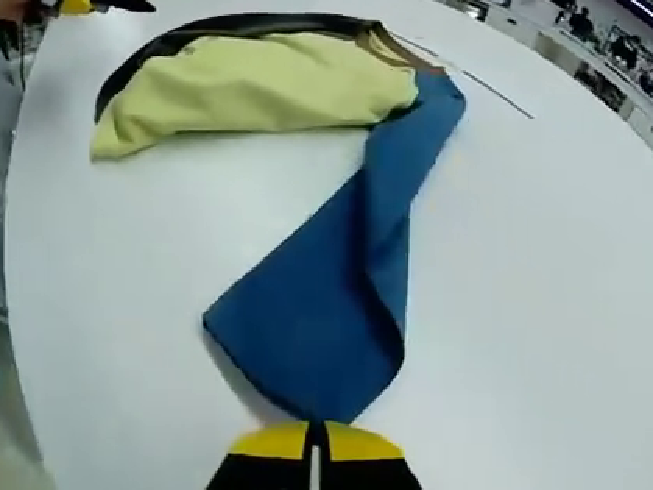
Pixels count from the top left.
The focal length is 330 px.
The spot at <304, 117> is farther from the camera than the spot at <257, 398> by 10.3 cm.
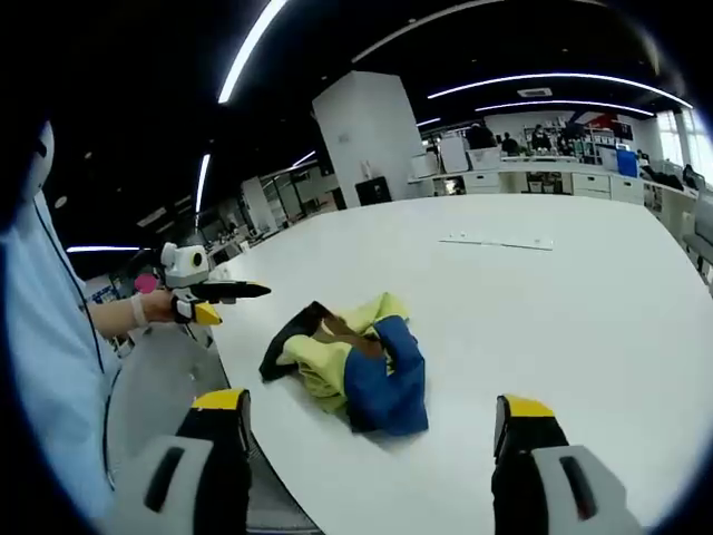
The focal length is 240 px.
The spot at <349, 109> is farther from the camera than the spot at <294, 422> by 228.8 cm.
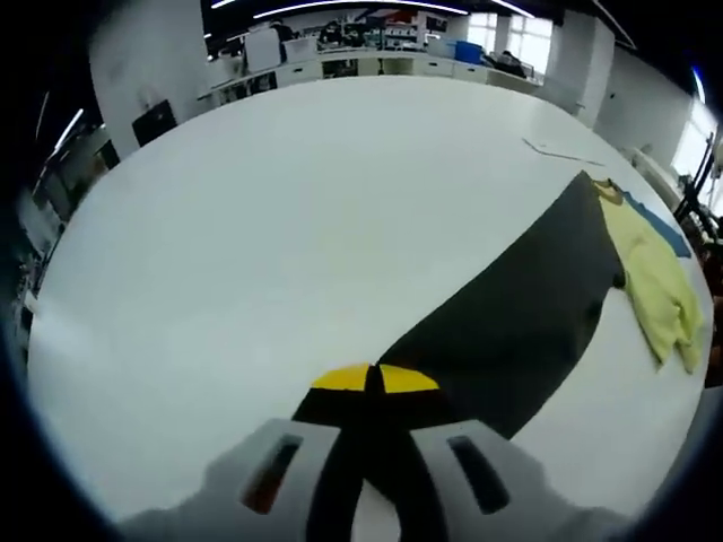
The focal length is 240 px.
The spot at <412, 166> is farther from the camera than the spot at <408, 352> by 11.7 cm.
